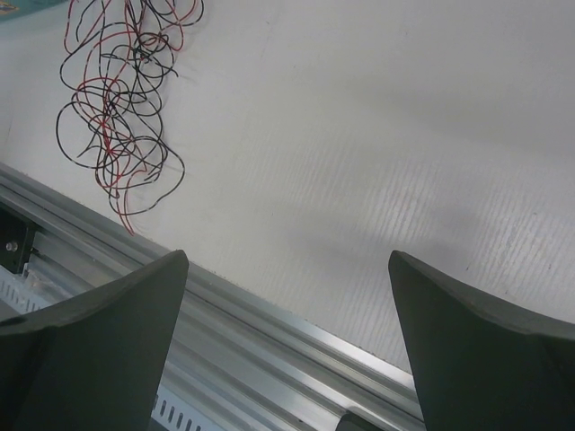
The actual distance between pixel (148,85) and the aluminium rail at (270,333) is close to 10.7 in.
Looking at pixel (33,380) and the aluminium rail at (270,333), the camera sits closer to pixel (33,380).
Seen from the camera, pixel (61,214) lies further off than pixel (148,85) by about 2.3 in.
